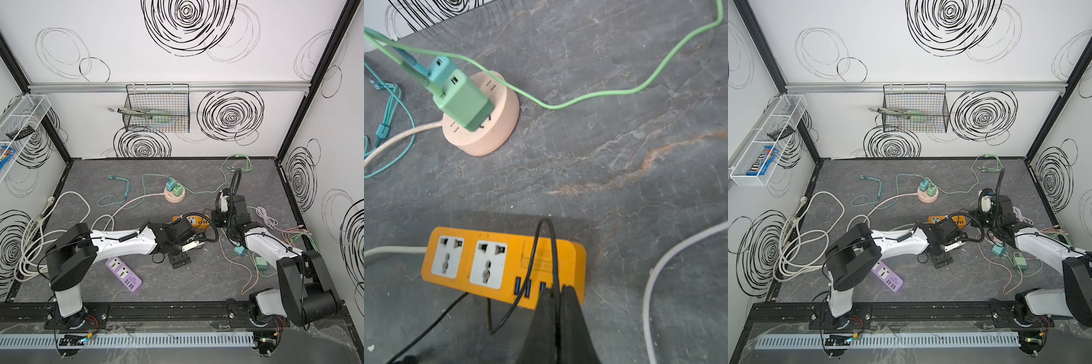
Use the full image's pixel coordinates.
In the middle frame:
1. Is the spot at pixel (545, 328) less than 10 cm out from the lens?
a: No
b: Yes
b
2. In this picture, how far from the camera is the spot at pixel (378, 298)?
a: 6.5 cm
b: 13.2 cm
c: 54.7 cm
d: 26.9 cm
d
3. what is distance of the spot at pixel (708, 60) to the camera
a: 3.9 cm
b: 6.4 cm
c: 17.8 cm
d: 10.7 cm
c
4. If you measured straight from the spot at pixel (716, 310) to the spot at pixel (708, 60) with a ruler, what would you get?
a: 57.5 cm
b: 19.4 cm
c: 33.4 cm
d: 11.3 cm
b
